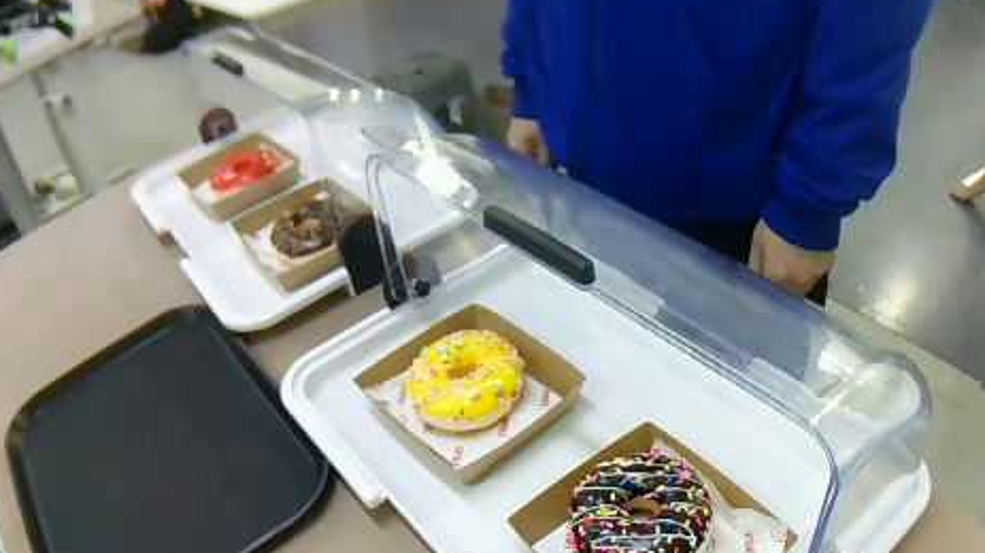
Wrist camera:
<question>Which horizontal direction must the black tray located at 162,462 itself travel to be centred in the picture?</question>
<answer>Right.</answer>
<question>Based on the photo, is the yellow donut too wide to grip with fingers that open to 16 cm? Answer yes or no.</question>
<answer>No.</answer>
<question>For the black tray located at 162,462 to reach the cardboard tray located at 545,362, which vertical direction in the image does it need to move?</question>
<answer>Up.</answer>
